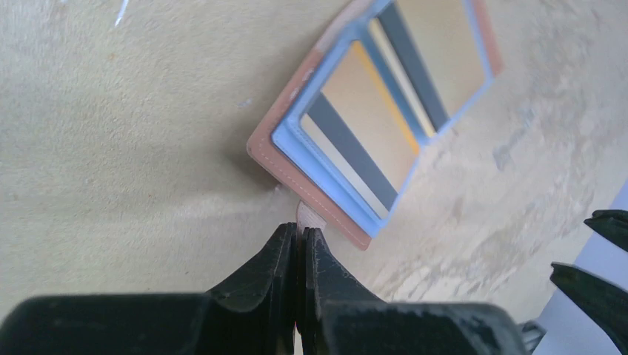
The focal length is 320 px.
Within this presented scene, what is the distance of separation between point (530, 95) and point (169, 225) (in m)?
0.284

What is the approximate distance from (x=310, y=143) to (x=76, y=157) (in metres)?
0.097

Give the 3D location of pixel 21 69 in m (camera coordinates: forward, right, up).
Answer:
(0.108, -0.101, 0.037)

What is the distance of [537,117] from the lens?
0.916 ft

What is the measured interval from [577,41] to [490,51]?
117mm

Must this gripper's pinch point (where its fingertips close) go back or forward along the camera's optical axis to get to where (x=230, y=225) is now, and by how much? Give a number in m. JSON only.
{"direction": "forward", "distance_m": 0.025}

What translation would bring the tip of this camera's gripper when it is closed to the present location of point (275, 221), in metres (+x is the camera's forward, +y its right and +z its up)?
(0.039, -0.017, 0.000)

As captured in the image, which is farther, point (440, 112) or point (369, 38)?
point (440, 112)

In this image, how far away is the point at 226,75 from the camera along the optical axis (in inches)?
5.54

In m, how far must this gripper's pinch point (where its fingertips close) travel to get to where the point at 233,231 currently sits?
0.048

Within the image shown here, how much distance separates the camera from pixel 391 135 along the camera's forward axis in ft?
0.605

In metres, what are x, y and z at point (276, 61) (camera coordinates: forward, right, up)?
(0.149, -0.019, 0.055)

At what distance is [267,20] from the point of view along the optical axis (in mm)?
139

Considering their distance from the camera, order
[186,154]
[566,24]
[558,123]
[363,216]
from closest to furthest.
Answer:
[186,154], [363,216], [566,24], [558,123]

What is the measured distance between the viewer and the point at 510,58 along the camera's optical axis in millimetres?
229

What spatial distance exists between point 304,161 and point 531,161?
261 mm

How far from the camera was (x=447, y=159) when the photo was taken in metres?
0.241

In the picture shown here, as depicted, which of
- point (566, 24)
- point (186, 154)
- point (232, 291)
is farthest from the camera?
point (566, 24)

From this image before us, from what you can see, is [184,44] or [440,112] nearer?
[184,44]

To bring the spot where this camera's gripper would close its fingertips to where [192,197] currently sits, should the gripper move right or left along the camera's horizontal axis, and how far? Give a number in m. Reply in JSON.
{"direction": "left", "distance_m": 0.054}

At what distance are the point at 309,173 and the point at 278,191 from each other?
30 millimetres

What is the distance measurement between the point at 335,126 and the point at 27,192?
0.429 ft

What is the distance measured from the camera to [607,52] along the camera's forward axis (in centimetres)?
29.2

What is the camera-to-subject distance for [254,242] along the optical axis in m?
0.185

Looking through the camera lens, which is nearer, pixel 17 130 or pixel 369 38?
pixel 17 130

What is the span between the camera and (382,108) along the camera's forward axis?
0.570 feet

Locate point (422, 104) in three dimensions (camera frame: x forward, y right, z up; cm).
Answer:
(18.9, 6.2, 4.4)
